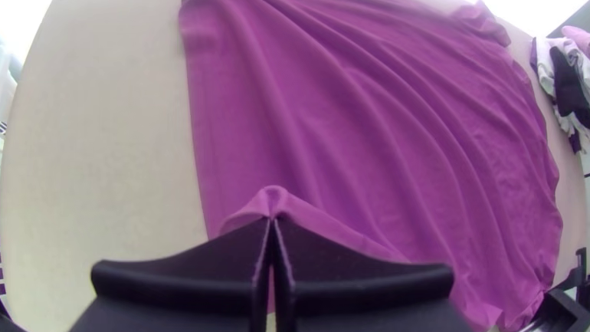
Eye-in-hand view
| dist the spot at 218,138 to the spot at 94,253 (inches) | 6.1 |
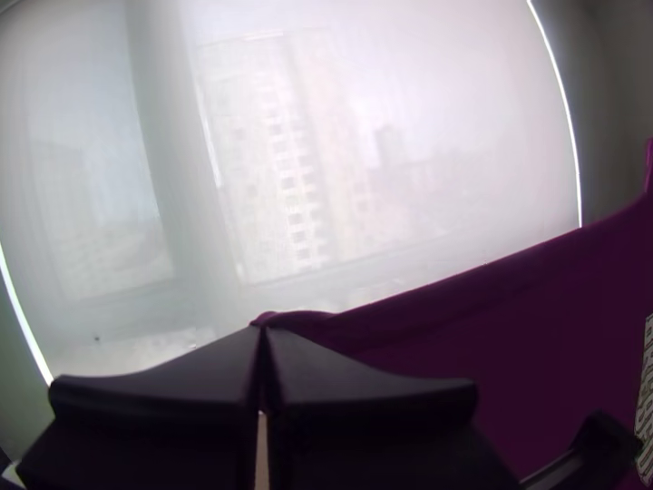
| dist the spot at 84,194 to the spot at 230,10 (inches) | 20.8 |
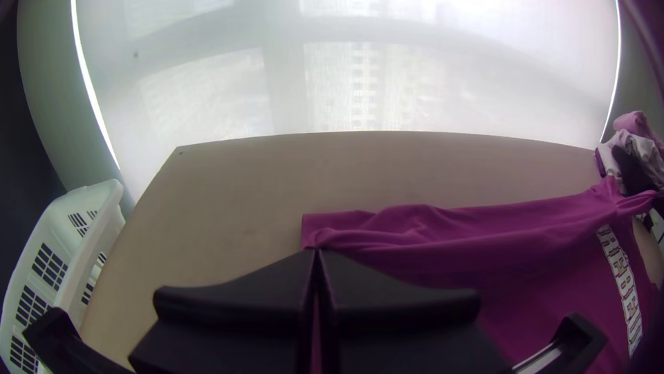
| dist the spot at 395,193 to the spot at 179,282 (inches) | 9.4 |
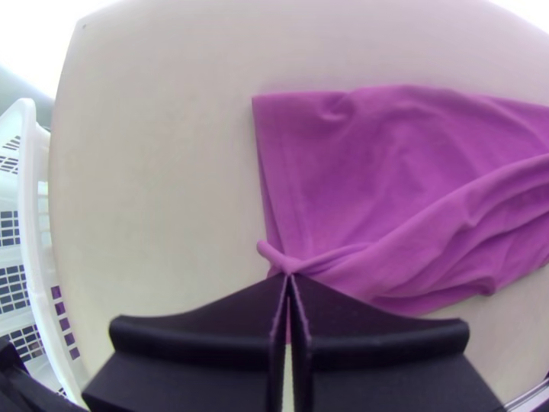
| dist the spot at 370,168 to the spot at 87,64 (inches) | 12.8 |
